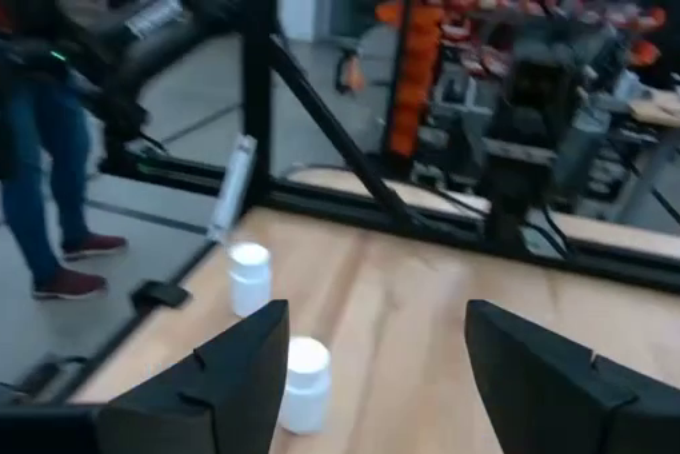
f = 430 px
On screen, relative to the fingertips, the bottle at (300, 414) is lower.
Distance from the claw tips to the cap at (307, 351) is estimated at 223 mm.
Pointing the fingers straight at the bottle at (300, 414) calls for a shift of 36 mm left and 182 mm down.
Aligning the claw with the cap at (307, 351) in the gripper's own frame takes 31 mm left and 133 mm down.
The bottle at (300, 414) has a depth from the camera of 328 mm.
